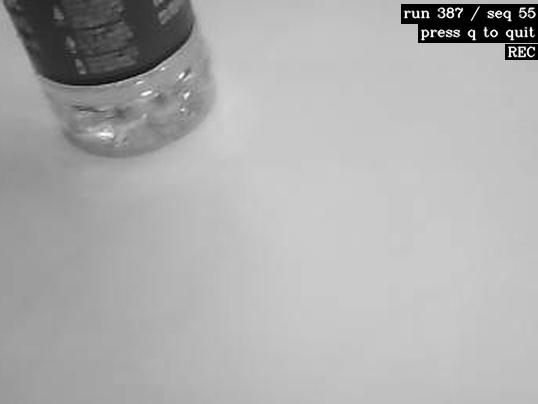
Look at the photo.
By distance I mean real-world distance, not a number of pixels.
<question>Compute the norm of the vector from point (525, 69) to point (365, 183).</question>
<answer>Straight line: 8.4cm.</answer>
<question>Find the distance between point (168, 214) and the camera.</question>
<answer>25.1cm or so.</answer>
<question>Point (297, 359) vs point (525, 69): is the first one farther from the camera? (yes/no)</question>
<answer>no</answer>
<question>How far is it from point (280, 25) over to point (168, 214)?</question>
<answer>About 11.6cm, straight-line.</answer>
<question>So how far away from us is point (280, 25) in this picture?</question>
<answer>Maybe 32.0cm.</answer>
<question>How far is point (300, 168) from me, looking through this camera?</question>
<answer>25.6cm, roughly.</answer>
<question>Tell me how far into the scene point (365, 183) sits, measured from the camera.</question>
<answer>Its depth is about 24.5cm.</answer>
